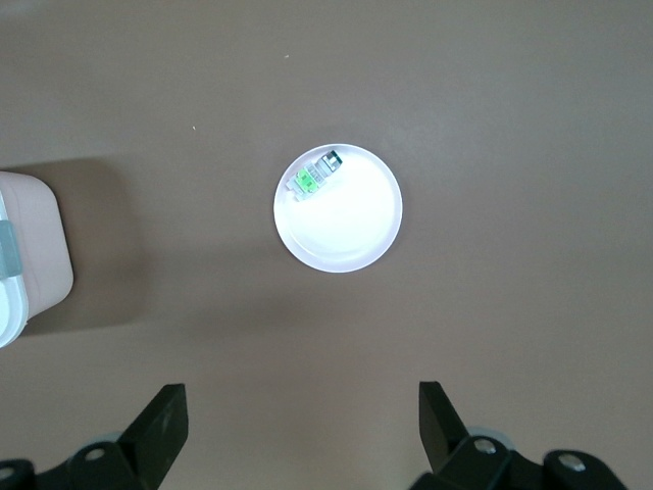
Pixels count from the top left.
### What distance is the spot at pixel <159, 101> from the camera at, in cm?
56.7 cm

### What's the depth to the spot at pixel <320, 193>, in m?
0.581 m

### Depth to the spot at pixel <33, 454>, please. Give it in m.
0.651 m

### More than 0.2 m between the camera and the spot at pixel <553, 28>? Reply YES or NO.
YES

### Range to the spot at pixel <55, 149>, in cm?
57.9 cm

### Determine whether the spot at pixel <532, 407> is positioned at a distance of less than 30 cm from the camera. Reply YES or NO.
NO

